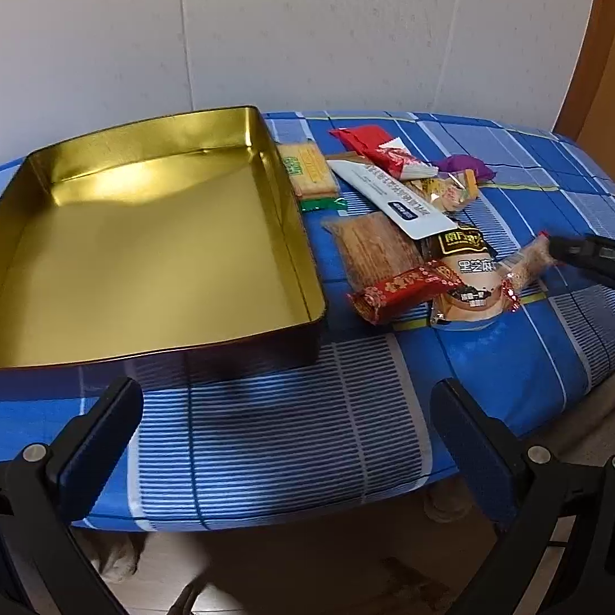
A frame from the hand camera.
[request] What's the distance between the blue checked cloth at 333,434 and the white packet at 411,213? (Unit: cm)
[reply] Just about 17.5 centimetres.
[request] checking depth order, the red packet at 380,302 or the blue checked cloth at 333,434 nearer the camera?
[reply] I'd say the blue checked cloth.
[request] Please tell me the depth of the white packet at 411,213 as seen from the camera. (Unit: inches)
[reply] 10.2 inches.
